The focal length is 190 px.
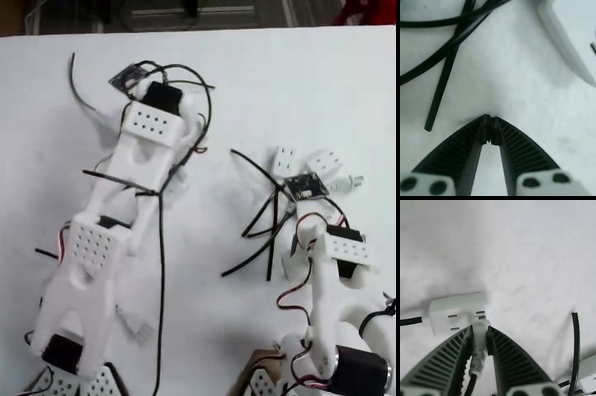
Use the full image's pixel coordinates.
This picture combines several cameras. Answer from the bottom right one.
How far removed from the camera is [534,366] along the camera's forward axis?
0.301 ft

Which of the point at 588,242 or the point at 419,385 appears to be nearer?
the point at 419,385

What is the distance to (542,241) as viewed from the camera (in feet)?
0.485

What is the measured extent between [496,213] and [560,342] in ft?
0.457

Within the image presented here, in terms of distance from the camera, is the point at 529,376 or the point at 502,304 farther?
the point at 502,304

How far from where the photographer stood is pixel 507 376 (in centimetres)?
8.7

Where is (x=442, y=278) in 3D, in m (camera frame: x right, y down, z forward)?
(-0.045, -0.016, 0.147)

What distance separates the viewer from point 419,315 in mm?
160

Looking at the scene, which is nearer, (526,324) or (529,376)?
(529,376)

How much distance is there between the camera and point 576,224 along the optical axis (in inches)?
5.74

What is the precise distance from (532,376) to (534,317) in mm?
98

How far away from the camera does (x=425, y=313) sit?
0.157m

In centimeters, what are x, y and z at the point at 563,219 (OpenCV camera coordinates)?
(4.9, -5.9, 14.3)

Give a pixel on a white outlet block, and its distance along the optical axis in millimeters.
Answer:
(453,310), 154 millimeters

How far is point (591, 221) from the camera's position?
0.147 metres

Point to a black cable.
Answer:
(576, 342)

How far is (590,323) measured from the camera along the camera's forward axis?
19.3cm

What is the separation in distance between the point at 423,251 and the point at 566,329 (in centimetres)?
15.0

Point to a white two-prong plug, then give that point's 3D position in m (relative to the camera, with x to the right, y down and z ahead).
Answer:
[478, 341], at (-0.013, 0.028, 0.121)

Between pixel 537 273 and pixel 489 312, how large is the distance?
54 mm
